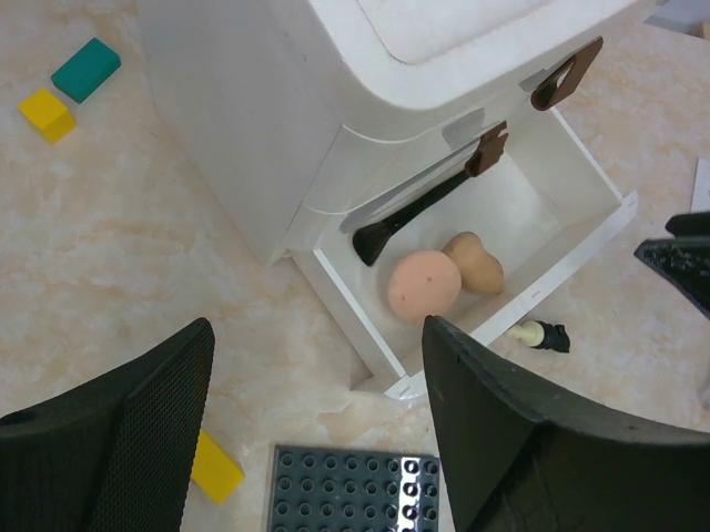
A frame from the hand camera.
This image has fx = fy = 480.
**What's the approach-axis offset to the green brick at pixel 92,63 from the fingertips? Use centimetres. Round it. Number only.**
28

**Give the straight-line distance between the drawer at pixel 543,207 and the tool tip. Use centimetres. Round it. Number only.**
36

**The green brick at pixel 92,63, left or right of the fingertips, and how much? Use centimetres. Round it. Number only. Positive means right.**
-18

